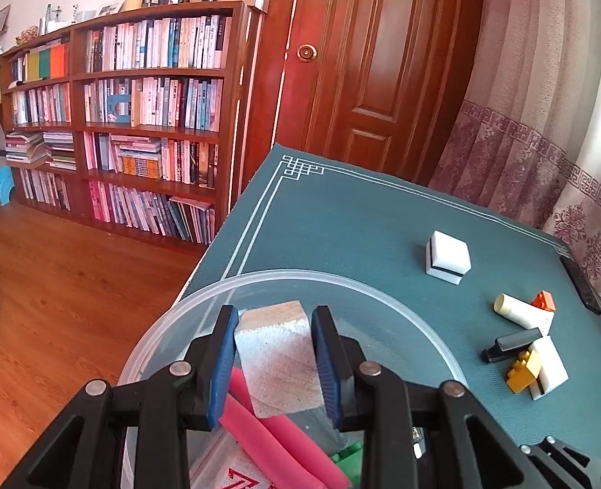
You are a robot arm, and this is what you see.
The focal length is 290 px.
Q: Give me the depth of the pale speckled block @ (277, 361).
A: ~106 millimeters
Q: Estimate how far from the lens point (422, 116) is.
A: ~1005 millimeters
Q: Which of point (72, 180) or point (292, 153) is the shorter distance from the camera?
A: point (292, 153)
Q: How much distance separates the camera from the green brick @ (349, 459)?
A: ~119 millimeters
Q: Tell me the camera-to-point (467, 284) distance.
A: ~307 millimeters
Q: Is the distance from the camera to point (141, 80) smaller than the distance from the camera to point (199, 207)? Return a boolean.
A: true
